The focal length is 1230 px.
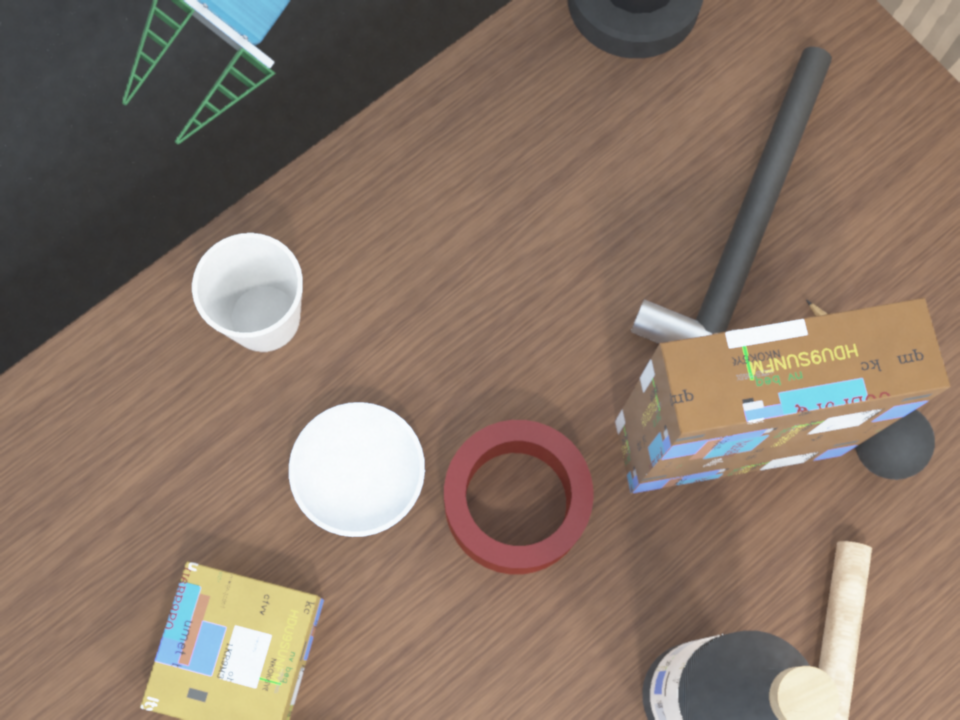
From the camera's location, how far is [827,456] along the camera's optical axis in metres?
0.927

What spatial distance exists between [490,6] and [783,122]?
1.878ft

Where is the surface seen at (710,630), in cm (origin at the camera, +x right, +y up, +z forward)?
(16.9, -19.8, 90.1)

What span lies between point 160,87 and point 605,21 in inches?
16.17

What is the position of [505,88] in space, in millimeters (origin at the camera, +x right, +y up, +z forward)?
(21, 224, 1013)

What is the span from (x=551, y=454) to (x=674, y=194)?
24.9cm

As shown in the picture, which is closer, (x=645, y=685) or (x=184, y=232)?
(x=645, y=685)

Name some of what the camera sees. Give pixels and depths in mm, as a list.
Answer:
- hammer [748,215]: 961 mm
- ball [899,448]: 884 mm

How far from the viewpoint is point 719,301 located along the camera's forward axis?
3.088 feet

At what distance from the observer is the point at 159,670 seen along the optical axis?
84.5 cm

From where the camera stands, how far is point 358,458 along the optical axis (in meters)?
0.926

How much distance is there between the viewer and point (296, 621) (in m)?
0.855

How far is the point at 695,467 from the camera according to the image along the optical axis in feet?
2.808

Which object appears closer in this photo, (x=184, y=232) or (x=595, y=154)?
(x=595, y=154)

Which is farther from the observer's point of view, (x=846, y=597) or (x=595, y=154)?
(x=595, y=154)

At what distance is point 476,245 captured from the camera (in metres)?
0.977

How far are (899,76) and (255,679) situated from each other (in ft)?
2.301

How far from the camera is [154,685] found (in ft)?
2.762
